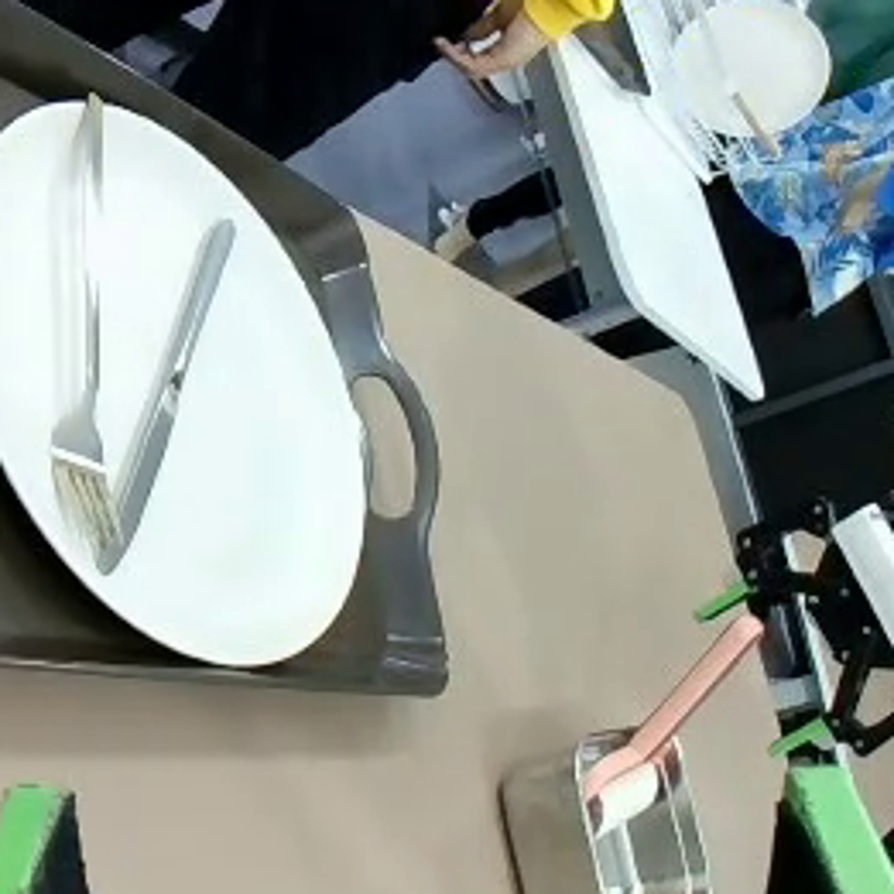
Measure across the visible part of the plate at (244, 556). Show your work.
True size ≈ 25.1 cm
Edges: (32, 111), (282, 659)
Apparent size = √((282 − 32)² + (659 − 111)²) = 602 px
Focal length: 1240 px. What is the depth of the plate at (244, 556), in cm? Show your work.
Distance = focal length × true size / apparent size = 1240 × 25.1 / 602 = 51.7 cm
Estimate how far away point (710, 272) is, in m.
1.813
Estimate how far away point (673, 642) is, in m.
1.029
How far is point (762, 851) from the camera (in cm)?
107.2
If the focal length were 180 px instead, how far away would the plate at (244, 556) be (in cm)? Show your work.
Distance = focal length × true size / apparent size = 180 × 25.1 / 602 = 7.5 cm
